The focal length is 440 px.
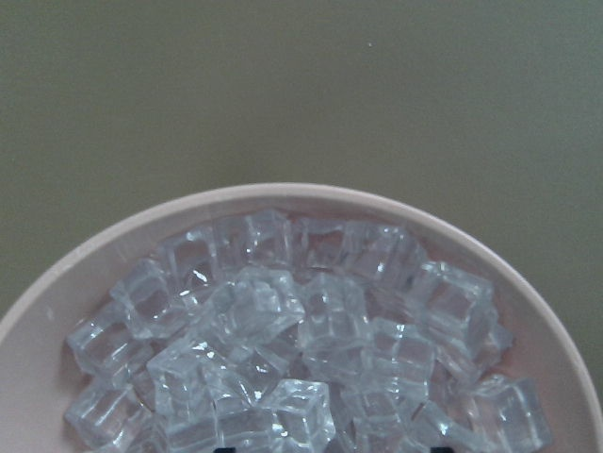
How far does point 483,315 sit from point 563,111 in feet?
0.42

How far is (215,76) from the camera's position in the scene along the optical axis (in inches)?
8.28

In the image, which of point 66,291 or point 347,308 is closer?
point 66,291

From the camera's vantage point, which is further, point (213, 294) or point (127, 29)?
point (127, 29)

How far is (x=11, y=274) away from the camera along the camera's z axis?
8.53 inches

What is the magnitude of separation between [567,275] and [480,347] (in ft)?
0.33

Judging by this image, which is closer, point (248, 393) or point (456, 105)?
point (248, 393)

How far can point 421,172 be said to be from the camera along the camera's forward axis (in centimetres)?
21.8

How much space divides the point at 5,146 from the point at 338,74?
0.17m

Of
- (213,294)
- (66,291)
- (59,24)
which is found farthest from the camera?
(59,24)

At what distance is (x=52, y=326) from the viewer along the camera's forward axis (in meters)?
0.15

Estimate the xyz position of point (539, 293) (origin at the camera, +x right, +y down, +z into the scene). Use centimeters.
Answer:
(12.1, 3.3, 22.3)

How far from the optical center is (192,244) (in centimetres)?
16.0

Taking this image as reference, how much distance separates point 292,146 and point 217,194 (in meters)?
0.08

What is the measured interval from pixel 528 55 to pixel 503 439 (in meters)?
0.17

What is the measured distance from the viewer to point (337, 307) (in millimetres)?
162

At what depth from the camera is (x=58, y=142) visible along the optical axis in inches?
8.32

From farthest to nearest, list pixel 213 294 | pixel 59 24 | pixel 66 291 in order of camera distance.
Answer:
pixel 59 24, pixel 213 294, pixel 66 291

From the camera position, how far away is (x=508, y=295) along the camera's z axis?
206 mm

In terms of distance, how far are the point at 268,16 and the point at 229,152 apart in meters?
0.07

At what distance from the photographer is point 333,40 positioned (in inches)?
8.27

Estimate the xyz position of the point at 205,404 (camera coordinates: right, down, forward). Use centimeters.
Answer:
(-3.7, 6.8, 17.1)

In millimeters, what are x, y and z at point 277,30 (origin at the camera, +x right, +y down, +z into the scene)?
(-12, -95, 209)
